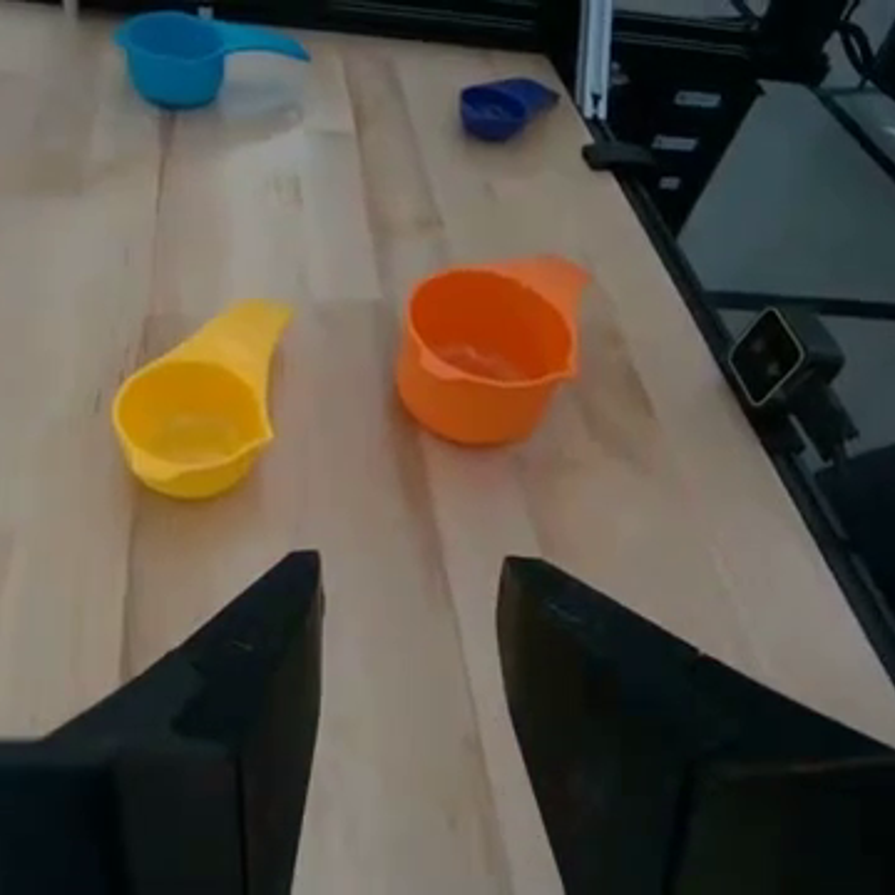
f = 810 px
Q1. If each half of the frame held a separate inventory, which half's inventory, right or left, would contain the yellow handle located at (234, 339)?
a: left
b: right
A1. a

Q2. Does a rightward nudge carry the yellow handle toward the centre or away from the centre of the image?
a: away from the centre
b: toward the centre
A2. b

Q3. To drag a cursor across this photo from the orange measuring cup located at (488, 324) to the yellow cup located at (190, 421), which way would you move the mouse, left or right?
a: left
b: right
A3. a

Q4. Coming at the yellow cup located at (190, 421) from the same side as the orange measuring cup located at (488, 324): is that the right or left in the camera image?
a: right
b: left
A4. a

